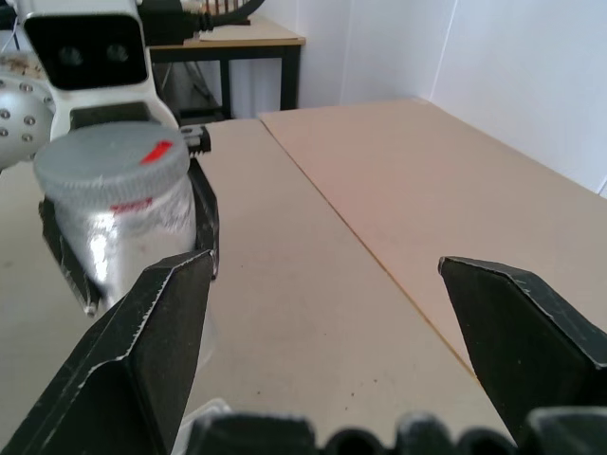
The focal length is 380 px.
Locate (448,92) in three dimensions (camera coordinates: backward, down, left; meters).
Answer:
(-0.749, -0.273, -0.302)

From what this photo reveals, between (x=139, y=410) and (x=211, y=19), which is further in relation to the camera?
(x=211, y=19)

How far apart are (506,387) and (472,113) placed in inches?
29.09

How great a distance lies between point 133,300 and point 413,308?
0.320 meters

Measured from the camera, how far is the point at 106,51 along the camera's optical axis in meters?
0.156

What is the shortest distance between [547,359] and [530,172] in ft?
2.099

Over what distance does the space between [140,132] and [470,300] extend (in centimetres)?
12.9

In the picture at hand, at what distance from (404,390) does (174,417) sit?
0.252 m

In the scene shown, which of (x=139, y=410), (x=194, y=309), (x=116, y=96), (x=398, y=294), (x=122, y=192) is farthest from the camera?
(x=398, y=294)

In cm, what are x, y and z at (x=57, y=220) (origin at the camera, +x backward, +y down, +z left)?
(-13.5, -0.3, 8.8)

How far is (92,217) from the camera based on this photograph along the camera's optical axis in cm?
12.3

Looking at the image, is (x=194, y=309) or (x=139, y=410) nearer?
(x=139, y=410)

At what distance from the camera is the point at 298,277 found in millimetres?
374

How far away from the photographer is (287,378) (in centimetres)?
28.6

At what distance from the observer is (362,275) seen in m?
0.382

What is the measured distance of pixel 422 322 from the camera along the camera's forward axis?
337mm

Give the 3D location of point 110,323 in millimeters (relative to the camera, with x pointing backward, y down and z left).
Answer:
(-63, 16, 32)

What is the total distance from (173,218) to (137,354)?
0.276ft

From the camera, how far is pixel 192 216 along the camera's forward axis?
15.0 cm

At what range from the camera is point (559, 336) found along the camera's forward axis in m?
0.063

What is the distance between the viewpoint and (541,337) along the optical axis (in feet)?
0.218

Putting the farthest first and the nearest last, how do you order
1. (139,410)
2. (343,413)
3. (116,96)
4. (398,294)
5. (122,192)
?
(398,294), (343,413), (116,96), (122,192), (139,410)

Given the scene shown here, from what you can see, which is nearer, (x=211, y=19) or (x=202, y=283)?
(x=202, y=283)
